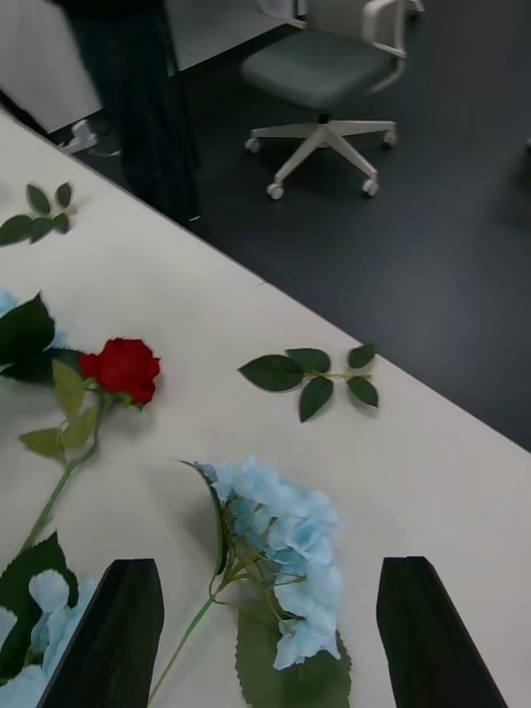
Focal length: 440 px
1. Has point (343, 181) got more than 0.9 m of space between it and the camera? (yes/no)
Yes.
